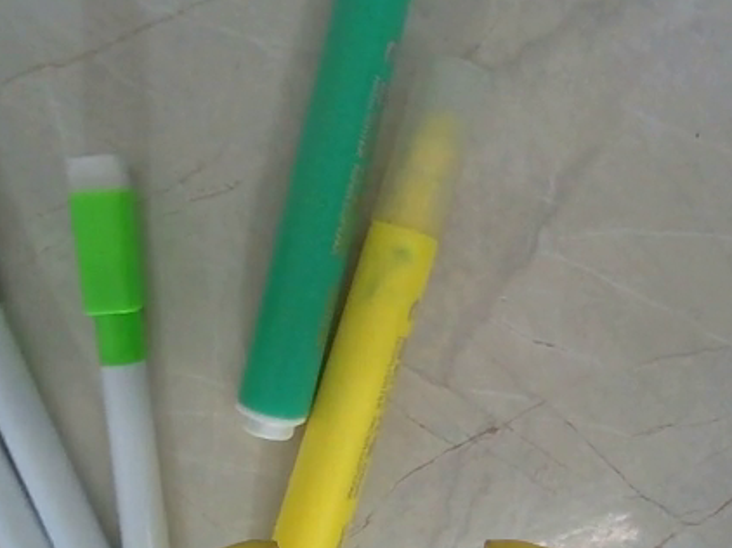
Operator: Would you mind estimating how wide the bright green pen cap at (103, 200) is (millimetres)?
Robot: 12 mm
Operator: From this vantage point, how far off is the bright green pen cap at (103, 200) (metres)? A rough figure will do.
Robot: 0.13 m
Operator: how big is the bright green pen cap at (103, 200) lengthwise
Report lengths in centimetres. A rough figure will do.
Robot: 4 cm
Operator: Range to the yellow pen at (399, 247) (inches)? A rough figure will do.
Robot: 5 in
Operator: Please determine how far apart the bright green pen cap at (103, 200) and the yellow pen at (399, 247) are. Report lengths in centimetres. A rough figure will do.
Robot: 6 cm
